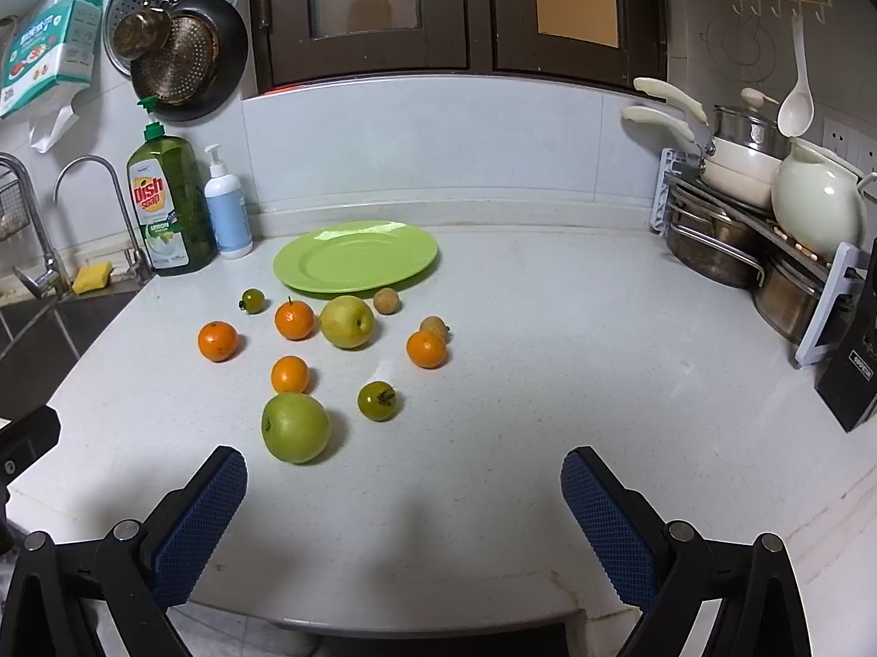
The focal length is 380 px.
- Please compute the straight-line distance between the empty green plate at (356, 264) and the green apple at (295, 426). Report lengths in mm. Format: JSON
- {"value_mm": 310}
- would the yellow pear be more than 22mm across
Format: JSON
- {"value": true}
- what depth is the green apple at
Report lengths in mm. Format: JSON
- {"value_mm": 238}
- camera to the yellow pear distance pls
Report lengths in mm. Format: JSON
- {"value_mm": 342}
